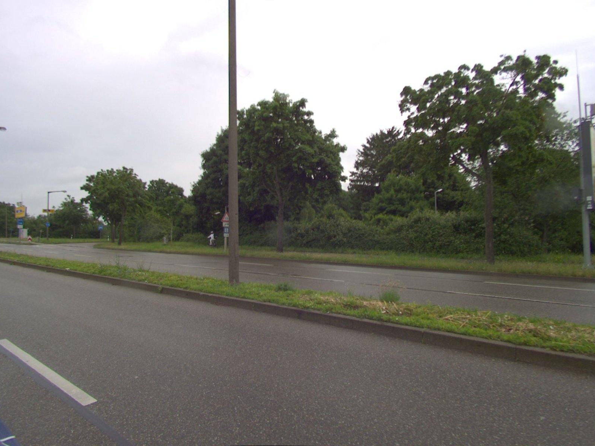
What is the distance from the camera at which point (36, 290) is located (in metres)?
9.16

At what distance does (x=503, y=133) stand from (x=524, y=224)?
10.3 meters

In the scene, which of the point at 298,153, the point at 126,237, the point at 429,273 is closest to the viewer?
the point at 429,273

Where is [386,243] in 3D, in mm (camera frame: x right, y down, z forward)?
(5997, 1354, 25706)

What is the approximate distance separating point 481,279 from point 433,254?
10.2 m

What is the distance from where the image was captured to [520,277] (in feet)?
47.9

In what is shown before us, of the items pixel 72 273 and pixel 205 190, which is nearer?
pixel 72 273

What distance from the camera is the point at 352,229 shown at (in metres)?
28.8

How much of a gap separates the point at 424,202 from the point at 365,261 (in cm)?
2369

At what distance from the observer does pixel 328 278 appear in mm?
12302

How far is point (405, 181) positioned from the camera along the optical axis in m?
40.0

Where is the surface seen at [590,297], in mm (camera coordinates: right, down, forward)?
(6714, 1676, 9036)

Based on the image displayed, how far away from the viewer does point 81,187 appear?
5591 centimetres

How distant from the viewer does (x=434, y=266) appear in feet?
55.7

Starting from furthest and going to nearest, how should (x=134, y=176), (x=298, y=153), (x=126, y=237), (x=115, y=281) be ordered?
1. (x=126, y=237)
2. (x=134, y=176)
3. (x=298, y=153)
4. (x=115, y=281)

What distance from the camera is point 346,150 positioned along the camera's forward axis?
1065 inches

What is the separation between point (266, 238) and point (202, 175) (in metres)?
11.6

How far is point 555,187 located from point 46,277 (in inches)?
1015

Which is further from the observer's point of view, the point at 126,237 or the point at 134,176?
the point at 126,237

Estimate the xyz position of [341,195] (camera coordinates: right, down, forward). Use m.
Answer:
(2.77, -1.72, 23.98)

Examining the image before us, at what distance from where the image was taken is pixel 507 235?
2173cm

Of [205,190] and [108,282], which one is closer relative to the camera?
[108,282]

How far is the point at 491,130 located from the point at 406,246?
10784mm
